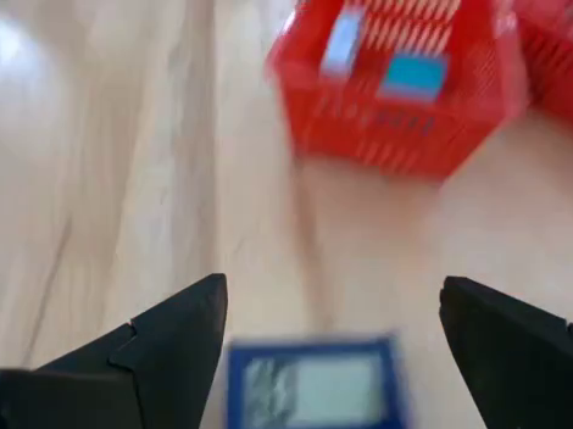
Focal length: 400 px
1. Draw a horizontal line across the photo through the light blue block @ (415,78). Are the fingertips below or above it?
below
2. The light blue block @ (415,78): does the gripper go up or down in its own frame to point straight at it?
up
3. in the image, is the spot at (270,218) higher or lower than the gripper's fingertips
higher
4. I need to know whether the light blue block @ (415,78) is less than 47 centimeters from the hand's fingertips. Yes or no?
yes
